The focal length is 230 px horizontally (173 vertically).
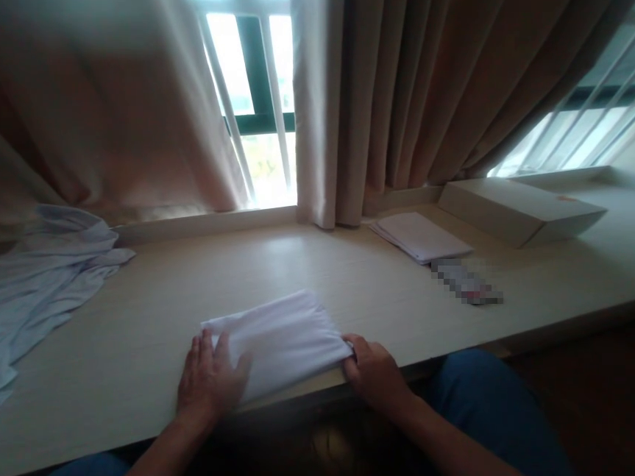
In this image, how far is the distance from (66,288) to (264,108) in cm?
78.0

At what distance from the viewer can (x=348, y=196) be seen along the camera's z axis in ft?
2.227

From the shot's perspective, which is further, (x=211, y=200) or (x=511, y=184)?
(x=511, y=184)

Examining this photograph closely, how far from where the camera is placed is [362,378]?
13.69 inches

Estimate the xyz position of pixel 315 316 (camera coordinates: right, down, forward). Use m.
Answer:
(-0.004, 0.199, 0.455)

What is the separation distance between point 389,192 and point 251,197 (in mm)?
483

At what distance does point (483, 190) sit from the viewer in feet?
2.557

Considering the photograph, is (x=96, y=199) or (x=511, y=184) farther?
(x=511, y=184)

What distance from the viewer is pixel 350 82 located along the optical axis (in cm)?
47.6

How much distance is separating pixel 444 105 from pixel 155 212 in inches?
39.11

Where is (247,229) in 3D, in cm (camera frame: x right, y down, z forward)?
(-23.6, -3.8, 77.7)

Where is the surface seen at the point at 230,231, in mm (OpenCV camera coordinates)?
(-294, -28, 773)

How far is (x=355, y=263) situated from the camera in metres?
0.660

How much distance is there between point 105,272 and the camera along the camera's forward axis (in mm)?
605

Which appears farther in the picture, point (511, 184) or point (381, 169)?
point (511, 184)

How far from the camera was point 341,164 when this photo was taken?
0.611 metres

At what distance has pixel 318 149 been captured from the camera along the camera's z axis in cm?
59.0

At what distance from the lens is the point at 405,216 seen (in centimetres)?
76.4

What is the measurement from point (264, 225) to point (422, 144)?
63.3 centimetres

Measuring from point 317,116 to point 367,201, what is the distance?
361 mm

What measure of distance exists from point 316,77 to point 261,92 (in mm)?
212
